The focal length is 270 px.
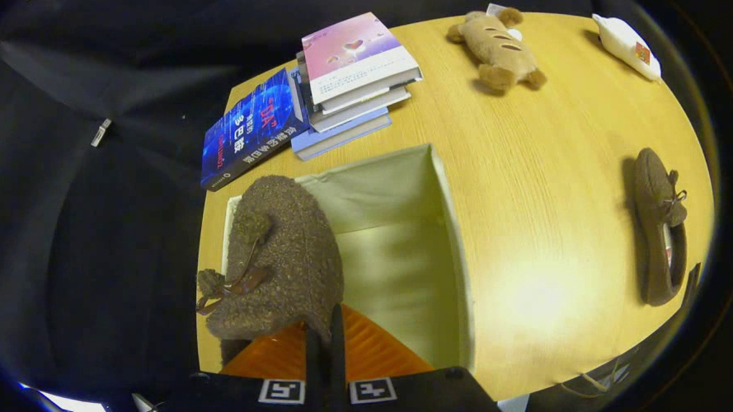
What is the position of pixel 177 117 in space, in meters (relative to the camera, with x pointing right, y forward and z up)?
(-0.660, 0.742, 0.365)

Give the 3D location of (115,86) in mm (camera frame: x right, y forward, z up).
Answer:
(-772, 486, 438)

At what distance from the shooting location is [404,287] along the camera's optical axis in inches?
12.35

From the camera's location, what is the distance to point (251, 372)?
0.239 feet

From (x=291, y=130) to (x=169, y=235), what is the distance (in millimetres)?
590

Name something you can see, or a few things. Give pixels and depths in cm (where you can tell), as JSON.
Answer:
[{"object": "fuzzy brown shoe", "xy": [279, 263]}, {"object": "blue book", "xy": [251, 132], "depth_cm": 42.8}, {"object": "storage box", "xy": [403, 222], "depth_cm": 33.6}, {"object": "desk", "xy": [535, 165], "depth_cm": 31.6}, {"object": "plush toy", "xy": [499, 49], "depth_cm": 31.8}]

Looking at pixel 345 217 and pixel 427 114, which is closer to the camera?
pixel 345 217

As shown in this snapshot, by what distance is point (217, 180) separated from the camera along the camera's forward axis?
463mm

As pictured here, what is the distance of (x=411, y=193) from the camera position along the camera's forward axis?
0.26 metres

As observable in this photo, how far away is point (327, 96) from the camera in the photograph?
1.136 ft

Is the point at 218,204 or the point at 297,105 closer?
the point at 297,105

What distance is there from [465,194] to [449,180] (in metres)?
0.03

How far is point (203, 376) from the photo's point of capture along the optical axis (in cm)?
5.9

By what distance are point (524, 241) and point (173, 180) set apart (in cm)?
94.0

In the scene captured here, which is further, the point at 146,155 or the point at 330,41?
the point at 146,155

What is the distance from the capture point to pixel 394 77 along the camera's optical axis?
0.33m

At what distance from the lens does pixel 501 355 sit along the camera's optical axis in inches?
10.02

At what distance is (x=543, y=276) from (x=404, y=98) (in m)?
0.34
